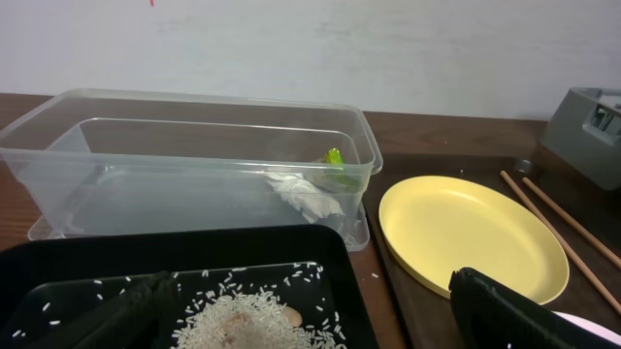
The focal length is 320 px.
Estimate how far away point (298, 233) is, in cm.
27.6
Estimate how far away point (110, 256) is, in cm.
25.1
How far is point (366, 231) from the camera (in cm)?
32.2
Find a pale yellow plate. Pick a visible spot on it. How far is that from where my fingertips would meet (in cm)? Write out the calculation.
Where the fingertips would meet: pixel (309, 286), depth ~ 9.5 cm
Pale yellow plate: pixel (456, 227), depth ~ 35.0 cm
Ahead = object depth - fingertip depth = 35.0 - 9.5 = 25.5 cm
Right of the fingertips ~ 16.1 cm
Down from the fingertips ~ 2.5 cm
Straight-line distance = sqrt(ahead**2 + right**2 + down**2) = sqrt(25.5**2 + 16.1**2 + 2.5**2) = 30.3 cm
